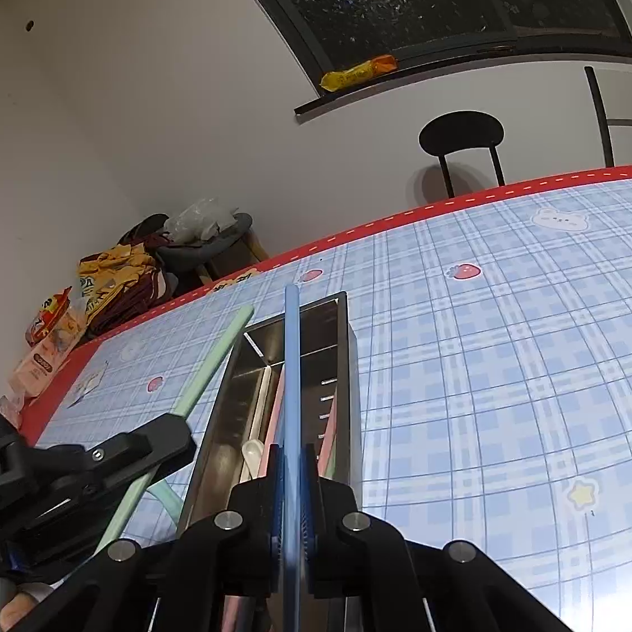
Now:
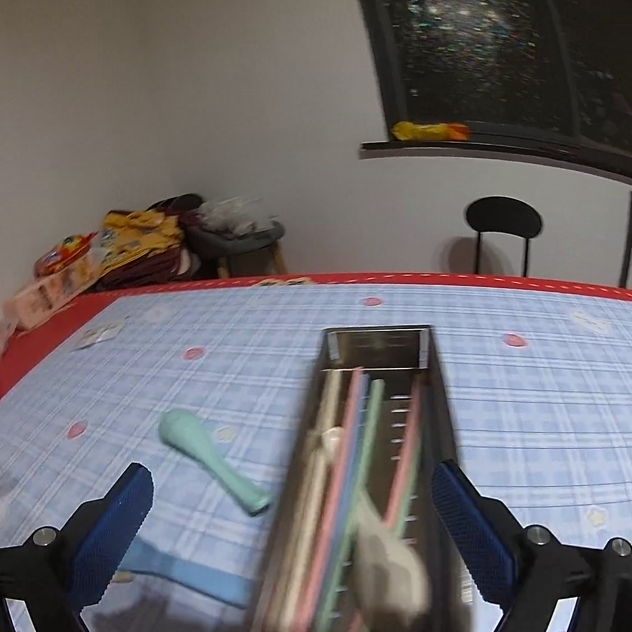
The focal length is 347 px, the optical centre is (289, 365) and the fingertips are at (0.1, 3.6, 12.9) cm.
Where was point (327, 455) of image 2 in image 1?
[248, 470]
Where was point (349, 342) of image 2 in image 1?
[278, 332]
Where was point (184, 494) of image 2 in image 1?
[143, 527]
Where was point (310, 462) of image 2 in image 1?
[234, 480]
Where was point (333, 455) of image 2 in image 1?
[254, 469]
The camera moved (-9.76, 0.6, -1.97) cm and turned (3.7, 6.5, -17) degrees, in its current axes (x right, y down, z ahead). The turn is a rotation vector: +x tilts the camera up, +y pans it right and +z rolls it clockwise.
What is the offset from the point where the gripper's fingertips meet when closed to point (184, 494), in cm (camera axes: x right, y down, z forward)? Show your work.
Same point in image 1: (143, 527)
Lens distortion: too large to triangulate
Depth by eye ≈ 23.0 cm
Right of the camera ≈ -7.6 cm
Down from the camera ≈ 9.4 cm
Offset = (right, down, depth) - fingertips = (-7.6, 9.4, 23.0) - (0.1, 3.6, 12.9) = (-7.7, 5.8, 10.1) cm
Would the fingertips close on that exact spot? no
